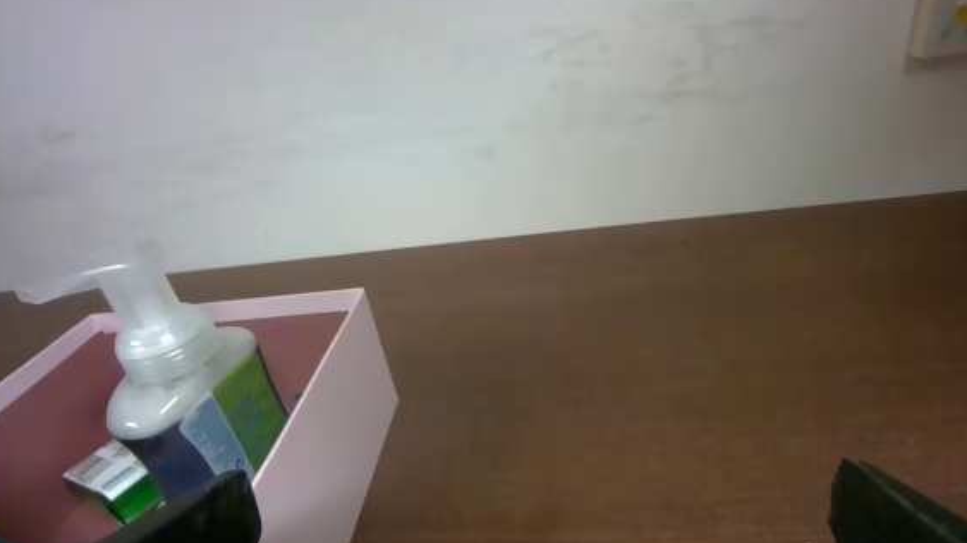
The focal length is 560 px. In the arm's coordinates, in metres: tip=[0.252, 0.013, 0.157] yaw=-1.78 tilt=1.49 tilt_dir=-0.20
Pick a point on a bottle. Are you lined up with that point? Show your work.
Bottle: at (194, 414)
Spot straight below the gripper: below the image
Gap right in the image ≈ -0.165 m
Gap up in the image ≈ 0.129 m
Image right, in the arm's axes = (cos(yaw), sin(yaw)) = (cos(-1.78), sin(-1.78)) = (-0.208, -0.978)
Image up, in the arm's axes = (-sin(yaw), cos(yaw)) = (0.978, -0.208)
Move = gap right × image right + gap up × image up = -0.165 × (-0.208, -0.978) + 0.129 × (0.978, -0.208) = (0.160, 0.135) m
New position = tip + move = (0.252, 0.013) + (0.160, 0.135) = (0.412, 0.148) m
Length of the move = √(0.160² + 0.135²) = 0.209 m
Lined up (within 0.02 m)? 0.209 ≥ 0.02, so no
